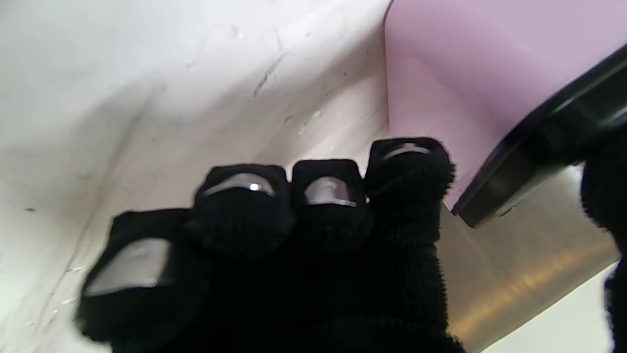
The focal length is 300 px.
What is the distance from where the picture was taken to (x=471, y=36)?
0.271 ft

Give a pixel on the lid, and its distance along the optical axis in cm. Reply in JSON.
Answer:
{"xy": [570, 135], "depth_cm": 7.7}

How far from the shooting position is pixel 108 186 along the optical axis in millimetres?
103

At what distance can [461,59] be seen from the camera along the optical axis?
8.6 centimetres

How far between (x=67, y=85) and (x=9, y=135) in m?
0.02

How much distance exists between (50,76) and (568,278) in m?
0.51

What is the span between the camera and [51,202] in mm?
97

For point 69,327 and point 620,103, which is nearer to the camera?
point 620,103

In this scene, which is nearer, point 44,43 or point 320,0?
point 44,43

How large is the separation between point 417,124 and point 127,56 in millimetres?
110

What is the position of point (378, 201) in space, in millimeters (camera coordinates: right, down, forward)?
(18, 7, 85)

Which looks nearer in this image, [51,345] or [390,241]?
[390,241]

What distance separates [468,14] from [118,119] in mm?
104

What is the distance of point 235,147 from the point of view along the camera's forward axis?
0.402 feet

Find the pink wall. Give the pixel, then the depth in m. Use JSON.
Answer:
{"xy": [476, 63], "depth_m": 0.083}

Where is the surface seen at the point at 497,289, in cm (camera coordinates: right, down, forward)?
(23.4, 14.3, 38.2)

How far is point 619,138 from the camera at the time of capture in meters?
0.08

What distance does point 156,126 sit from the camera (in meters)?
0.10

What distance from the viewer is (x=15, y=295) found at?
123 millimetres
